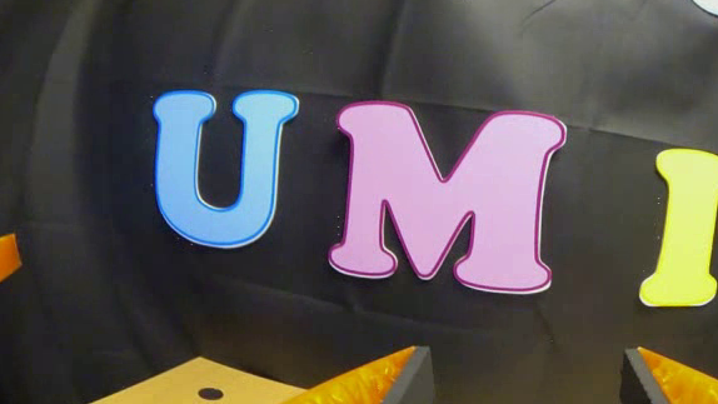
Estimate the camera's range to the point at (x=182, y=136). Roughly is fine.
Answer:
About 75 centimeters.
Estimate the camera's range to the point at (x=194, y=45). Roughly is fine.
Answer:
About 76 centimeters.
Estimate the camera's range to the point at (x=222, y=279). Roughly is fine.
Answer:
About 75 centimeters.
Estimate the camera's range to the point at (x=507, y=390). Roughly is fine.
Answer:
About 60 centimeters.
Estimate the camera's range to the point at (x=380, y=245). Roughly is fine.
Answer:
About 63 centimeters.
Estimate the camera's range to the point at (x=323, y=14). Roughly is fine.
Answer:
About 67 centimeters.
